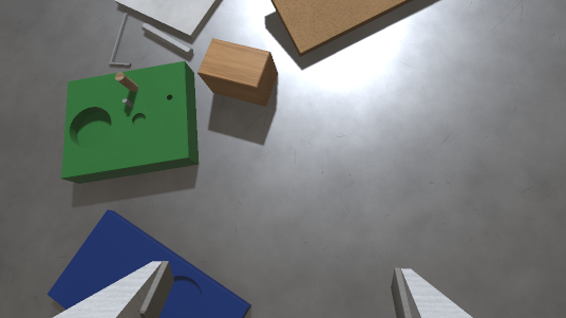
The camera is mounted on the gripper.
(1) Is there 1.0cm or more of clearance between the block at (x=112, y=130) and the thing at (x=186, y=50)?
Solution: yes
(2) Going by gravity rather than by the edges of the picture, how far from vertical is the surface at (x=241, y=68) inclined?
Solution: 90 degrees
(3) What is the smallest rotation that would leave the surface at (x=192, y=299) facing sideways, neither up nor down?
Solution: 90 degrees
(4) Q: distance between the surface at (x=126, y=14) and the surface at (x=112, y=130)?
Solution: 14.9cm
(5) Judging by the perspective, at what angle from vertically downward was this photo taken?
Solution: 17 degrees
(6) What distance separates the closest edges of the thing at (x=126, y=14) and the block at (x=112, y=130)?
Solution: 2.0cm
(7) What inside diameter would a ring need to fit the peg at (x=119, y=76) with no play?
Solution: 0.9cm
